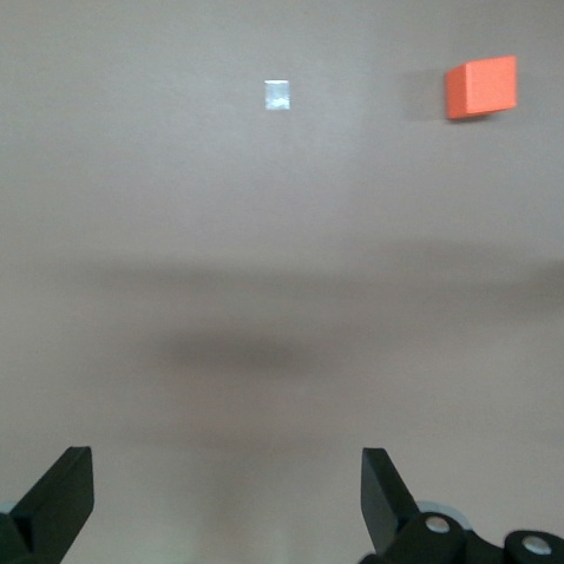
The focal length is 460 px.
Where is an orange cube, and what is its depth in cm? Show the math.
Pixel: (480, 86)
Edge pixels: (478, 61), (485, 113)
Apparent size = sqrt((485 - 478)**2 + (113 - 61)**2) = 52 px
Actual size ~ 5.1 cm
Depth = focal length * actual size / apparent size = 460 * 5.1 / 52 = 45.1 cm
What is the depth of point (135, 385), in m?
0.561
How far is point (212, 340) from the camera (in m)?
0.551
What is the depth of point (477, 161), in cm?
51.4
